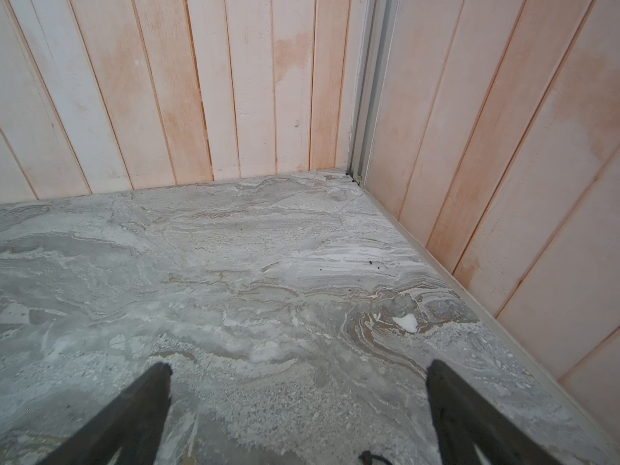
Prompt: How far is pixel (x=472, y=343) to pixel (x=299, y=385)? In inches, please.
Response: approximately 6.0 in

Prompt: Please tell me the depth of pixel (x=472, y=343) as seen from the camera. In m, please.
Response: approximately 0.234 m

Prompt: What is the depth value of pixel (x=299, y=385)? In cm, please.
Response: approximately 19.6 cm

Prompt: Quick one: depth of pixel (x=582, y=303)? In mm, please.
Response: approximately 243 mm

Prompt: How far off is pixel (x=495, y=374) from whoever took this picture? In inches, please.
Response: approximately 8.4 in

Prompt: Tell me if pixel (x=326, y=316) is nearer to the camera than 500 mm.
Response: yes

